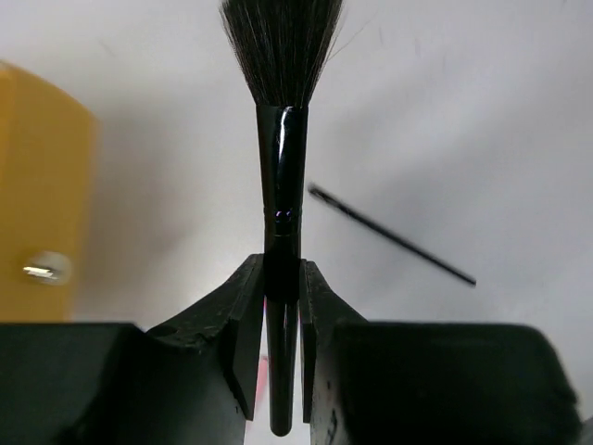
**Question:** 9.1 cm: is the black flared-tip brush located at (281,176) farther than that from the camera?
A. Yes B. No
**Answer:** A

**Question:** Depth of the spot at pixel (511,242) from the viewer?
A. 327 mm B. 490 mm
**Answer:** A

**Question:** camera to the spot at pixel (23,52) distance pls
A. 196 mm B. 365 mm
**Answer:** B

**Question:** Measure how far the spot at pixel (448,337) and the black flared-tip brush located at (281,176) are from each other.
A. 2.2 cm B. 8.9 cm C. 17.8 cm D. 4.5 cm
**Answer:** B

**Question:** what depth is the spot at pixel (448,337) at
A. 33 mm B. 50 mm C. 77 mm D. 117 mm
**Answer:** A

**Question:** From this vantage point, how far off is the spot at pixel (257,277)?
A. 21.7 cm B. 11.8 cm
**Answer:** B

